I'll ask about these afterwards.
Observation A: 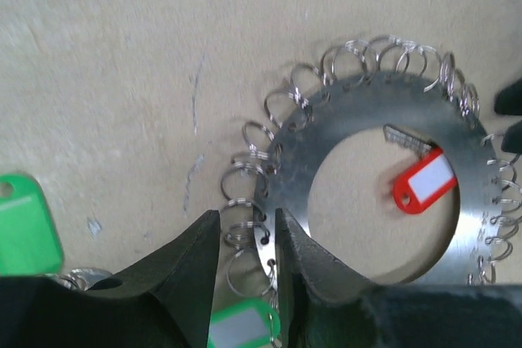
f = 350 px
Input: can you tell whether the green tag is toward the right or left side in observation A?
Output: left
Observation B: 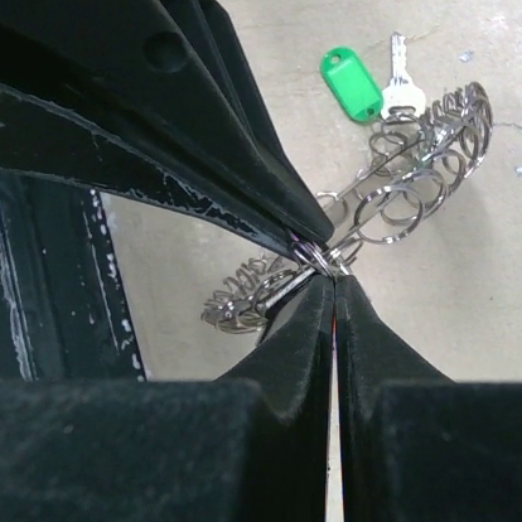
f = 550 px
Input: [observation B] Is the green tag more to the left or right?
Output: right
